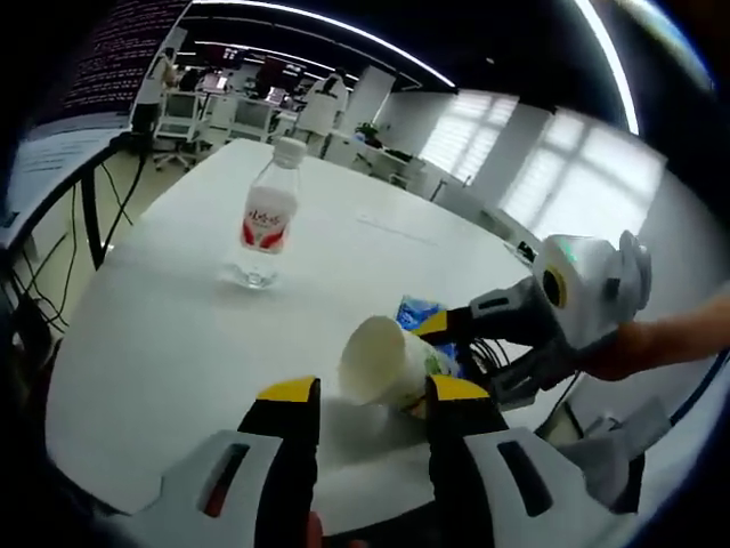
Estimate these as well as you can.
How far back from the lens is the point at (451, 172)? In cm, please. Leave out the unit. 379.9
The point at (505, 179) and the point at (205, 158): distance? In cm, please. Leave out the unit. 398.8
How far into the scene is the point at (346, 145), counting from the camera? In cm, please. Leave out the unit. 295.1
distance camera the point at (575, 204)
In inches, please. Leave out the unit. 75.3
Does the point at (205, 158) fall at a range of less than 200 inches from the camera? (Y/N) Y.
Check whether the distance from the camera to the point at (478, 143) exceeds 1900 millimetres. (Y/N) Y.
